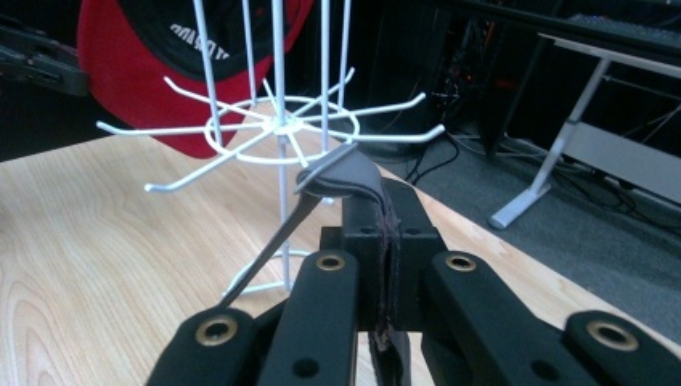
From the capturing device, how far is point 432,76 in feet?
5.011

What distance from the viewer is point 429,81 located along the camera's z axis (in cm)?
154.2

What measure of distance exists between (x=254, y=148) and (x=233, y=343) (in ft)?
1.832

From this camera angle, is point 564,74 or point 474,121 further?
point 474,121

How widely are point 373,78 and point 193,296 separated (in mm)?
1577

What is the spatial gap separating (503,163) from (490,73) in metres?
0.498

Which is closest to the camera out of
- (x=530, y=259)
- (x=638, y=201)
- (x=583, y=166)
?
(x=530, y=259)

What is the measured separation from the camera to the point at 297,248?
42.0 cm

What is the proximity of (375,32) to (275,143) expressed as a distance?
1229 millimetres

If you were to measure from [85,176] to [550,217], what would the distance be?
1.622 m

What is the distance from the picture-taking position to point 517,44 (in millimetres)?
1519

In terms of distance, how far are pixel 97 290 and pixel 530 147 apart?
6.948ft

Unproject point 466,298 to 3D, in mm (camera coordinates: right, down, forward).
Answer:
(23, 19, 63)

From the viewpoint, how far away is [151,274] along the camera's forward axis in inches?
14.53

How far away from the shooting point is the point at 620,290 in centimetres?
120.0

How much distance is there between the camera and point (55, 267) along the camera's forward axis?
14.38 inches

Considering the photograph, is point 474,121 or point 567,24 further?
point 474,121

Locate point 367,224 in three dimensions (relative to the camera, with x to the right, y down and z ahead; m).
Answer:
(0.007, 0.008, 0.087)

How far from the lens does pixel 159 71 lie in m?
0.323

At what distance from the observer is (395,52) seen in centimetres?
160.0

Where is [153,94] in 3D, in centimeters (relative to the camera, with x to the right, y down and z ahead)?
(-17.8, -9.6, 33.2)

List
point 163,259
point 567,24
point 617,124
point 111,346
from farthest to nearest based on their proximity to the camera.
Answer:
point 617,124 → point 567,24 → point 163,259 → point 111,346
